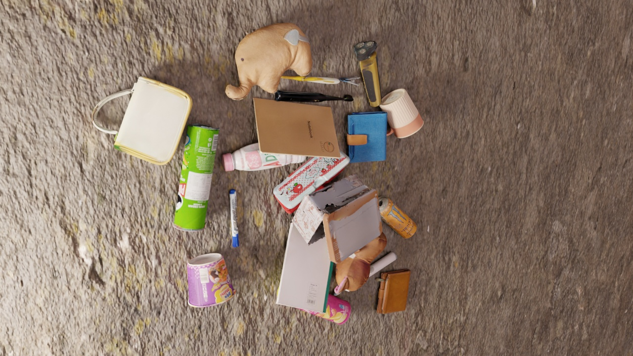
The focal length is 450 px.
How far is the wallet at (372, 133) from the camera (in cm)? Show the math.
Edges: (367, 112), (367, 161)
Real span across the line of sight ≈ 13.0 cm
Span in the image = 161 - 112 = 49 px
Depth = focal length · real span / span in the image = 450 · 13.0 / 49 = 119.4 cm
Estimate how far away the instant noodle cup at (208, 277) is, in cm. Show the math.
Edges: (210, 253), (210, 306)
Real span across the line of sight ≈ 12.5 cm
Span in the image = 306 - 253 = 53 px
Depth = focal length · real span / span in the image = 450 · 12.5 / 53 = 106.1 cm
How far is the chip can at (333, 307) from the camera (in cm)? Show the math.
Edges: (302, 310), (341, 324)
Real span across the line of sight ≈ 11.2 cm
Span in the image = √((341 - 302)² + (324 - 310)²) = 41 px
Depth = focal length · real span / span in the image = 450 · 11.2 / 41 = 122.9 cm
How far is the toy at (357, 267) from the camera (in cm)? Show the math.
Edges: (384, 234), (334, 294)
Real span across the line of sight ≈ 21.2 cm
Span in the image = √((384 - 334)² + (294 - 234)²) = 78 px
Depth = focal length · real span / span in the image = 450 · 21.2 / 78 = 122.3 cm
